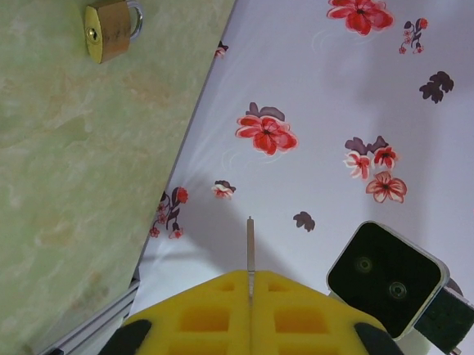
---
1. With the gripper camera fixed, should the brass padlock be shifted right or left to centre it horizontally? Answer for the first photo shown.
Right.
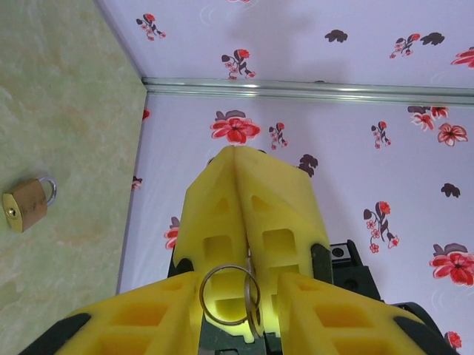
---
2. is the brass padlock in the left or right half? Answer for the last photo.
Left.
